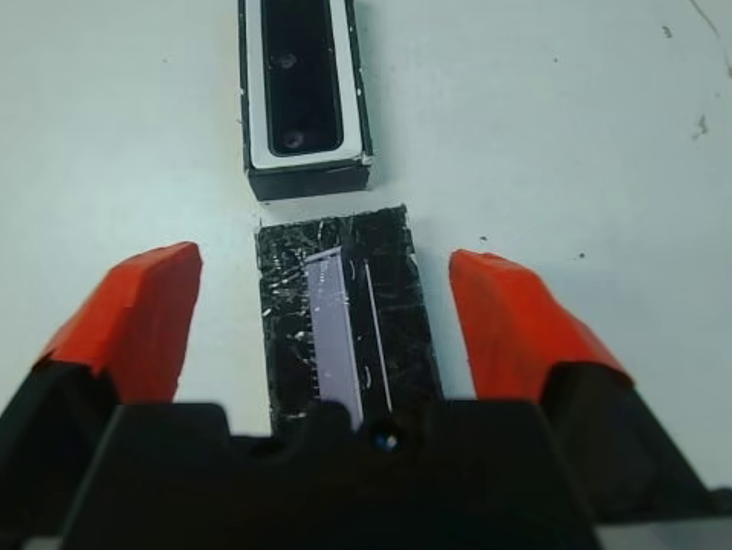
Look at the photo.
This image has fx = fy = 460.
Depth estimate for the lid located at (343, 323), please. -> 152 mm
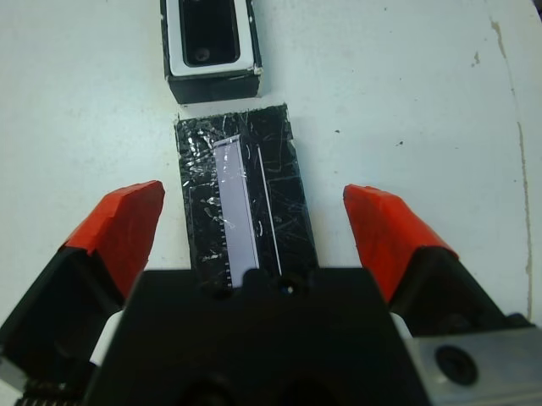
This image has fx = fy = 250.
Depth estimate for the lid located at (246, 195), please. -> 117 mm
